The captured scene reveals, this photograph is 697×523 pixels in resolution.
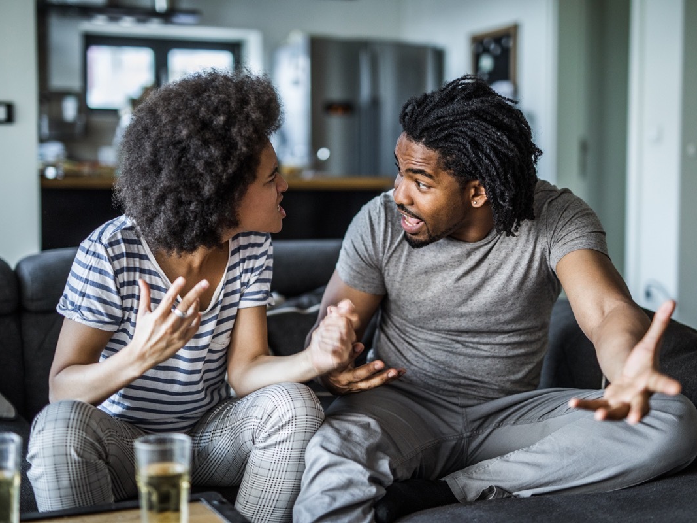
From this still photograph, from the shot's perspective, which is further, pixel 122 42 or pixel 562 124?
pixel 122 42

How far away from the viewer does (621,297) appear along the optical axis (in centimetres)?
149

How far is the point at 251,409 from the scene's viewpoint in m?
1.47

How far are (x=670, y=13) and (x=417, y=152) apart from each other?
10.5 ft

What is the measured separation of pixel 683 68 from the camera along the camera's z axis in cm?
424

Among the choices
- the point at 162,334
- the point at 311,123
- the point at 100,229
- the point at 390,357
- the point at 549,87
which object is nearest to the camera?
the point at 162,334

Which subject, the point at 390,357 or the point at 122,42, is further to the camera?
the point at 122,42

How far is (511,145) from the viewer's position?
5.53 ft

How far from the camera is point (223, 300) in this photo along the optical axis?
62.4 inches

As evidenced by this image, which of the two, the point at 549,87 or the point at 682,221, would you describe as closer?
the point at 682,221

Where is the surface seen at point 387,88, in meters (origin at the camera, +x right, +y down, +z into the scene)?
(0.31, -1.38, 6.52)

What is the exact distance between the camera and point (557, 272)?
1650 millimetres

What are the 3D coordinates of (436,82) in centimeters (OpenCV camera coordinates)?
(71, -144, 660)

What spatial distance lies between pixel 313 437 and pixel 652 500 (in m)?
0.61

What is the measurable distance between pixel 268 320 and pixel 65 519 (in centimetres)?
115

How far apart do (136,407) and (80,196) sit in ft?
8.95

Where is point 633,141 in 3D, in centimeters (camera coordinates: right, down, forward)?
(159, -67, 456)

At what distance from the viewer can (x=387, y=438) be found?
1520 millimetres

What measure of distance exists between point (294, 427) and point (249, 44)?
6150mm

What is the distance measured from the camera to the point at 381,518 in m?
1.40

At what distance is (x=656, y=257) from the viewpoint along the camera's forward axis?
14.7 ft

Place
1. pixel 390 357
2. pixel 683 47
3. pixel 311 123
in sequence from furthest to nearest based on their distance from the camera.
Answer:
1. pixel 311 123
2. pixel 683 47
3. pixel 390 357

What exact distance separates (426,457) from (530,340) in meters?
0.36
